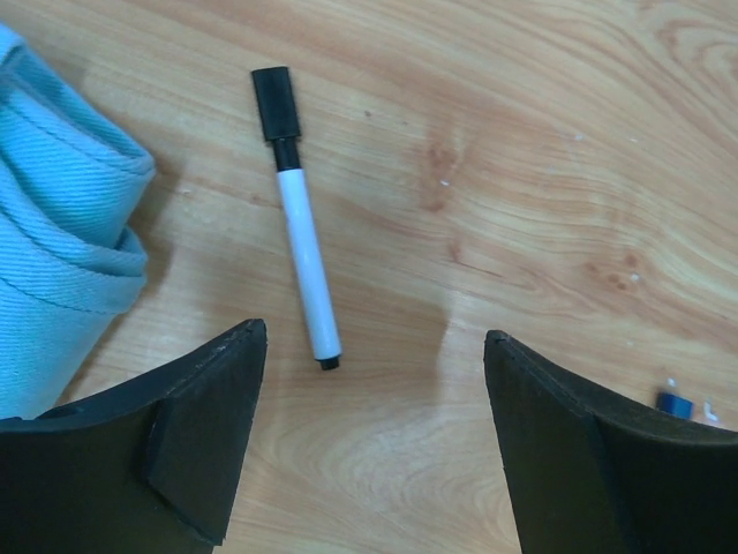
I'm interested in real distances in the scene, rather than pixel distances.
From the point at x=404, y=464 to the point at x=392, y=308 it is 0.06 m.
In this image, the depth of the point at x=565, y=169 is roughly 0.18 m.
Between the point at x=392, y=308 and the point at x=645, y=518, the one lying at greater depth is the point at x=392, y=308.
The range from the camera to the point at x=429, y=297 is 0.17 m.
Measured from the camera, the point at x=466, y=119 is 0.17 m away.
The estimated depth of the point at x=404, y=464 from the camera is 0.18 m.
